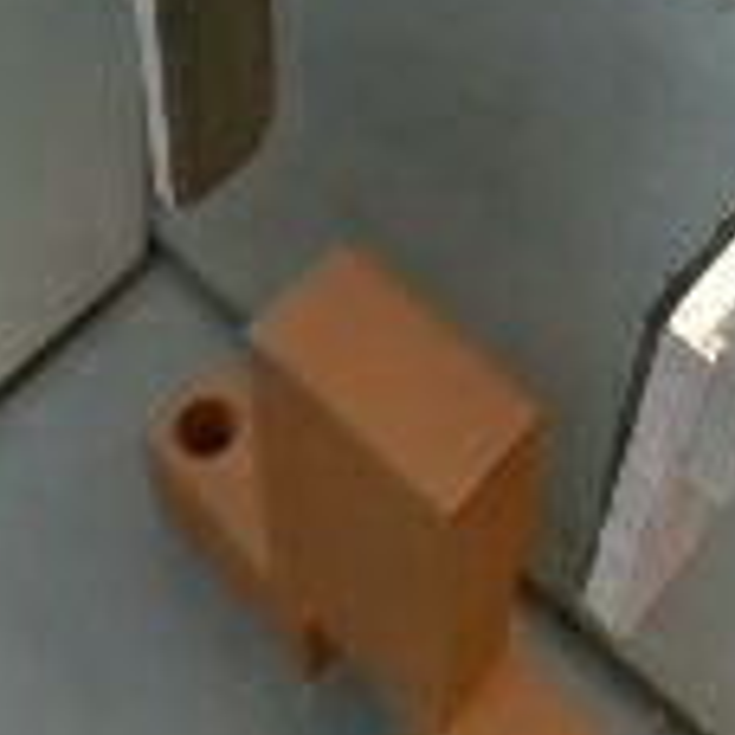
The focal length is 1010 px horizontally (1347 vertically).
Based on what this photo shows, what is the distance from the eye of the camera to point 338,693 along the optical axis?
0.292 metres

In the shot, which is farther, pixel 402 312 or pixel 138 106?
pixel 138 106

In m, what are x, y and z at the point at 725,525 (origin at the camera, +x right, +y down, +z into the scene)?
(0.098, 0.033, 0.277)

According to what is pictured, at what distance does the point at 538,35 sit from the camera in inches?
12.35

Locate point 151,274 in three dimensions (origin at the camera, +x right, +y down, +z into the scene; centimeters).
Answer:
(-8.2, -2.6, 38.9)

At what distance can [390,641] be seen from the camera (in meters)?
0.241

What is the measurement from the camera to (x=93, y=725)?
28.7 cm

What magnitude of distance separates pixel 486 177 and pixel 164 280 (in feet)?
0.437

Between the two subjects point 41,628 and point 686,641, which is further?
point 41,628

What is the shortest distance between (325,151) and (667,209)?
11.9cm

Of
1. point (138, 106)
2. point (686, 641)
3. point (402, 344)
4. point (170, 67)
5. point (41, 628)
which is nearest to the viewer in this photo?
point (170, 67)

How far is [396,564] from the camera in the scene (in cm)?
22.3

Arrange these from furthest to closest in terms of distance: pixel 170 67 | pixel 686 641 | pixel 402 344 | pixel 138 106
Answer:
pixel 138 106 > pixel 686 641 > pixel 402 344 > pixel 170 67

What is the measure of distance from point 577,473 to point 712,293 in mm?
186

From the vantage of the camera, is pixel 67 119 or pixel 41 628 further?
pixel 67 119

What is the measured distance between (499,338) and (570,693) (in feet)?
0.274

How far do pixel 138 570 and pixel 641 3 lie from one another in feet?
0.643

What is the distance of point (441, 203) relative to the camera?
1.080 ft

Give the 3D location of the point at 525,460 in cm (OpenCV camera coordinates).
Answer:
(3.4, 1.5, 21.8)

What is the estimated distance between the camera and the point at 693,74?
291 mm

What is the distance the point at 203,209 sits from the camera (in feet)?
1.244

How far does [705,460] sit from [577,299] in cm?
18.5

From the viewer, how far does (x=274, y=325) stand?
22.8 cm
